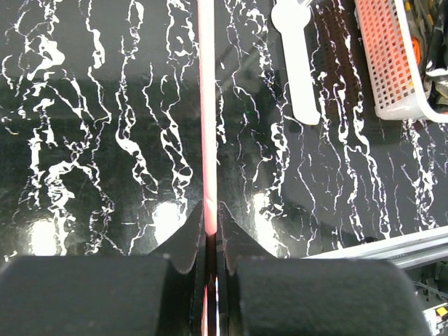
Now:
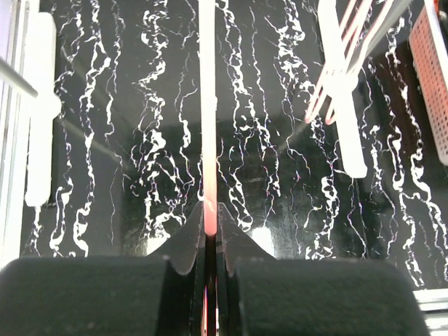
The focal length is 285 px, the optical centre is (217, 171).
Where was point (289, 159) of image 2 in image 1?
[236, 99]
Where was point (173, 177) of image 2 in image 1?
[77, 110]
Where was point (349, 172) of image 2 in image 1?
[299, 119]
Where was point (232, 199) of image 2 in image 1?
[165, 144]
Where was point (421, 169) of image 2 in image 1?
[362, 121]
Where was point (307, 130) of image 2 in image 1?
[255, 67]
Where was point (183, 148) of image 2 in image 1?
[93, 68]
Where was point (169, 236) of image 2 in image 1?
[72, 195]
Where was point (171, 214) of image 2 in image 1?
[74, 163]
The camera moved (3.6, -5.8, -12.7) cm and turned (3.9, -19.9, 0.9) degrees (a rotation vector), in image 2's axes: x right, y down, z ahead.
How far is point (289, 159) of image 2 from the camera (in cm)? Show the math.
Same point in image 1: (236, 99)
Lens distortion: small
Corrected for the turn = (236, 99) rotated by (-3.9, 19.9, -0.9) degrees = (340, 113)
Parallax in x = 340 - 289 = 51 px
Pixels from centre = 340 - 217 = 123 px
Depth = (focal length * move right - pixels from centre * move ahead) / parallax = (285 * 3.6 - 123 * (-12.7)) / 51 = (1026 - (-1562.1)) / 51 = 2588.1 / 51 = 50.7 cm
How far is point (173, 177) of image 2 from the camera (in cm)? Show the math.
Same point in image 1: (77, 110)
Lens distortion: small
Corrected for the turn = (77, 110) rotated by (-3.9, 19.9, -0.9) degrees = (186, 136)
Parallax in y = 136 - 177 = -41 px
Pixels from centre = 136 - 171 = -35 px
Depth = (focal length * move down - pixels from centre * move ahead) / parallax = (285 * (-5.8) - (-35) * (-12.7)) / (-41) = (-1653 - 444.5) / (-41) = -2097.5 / (-41) = 51.2 cm
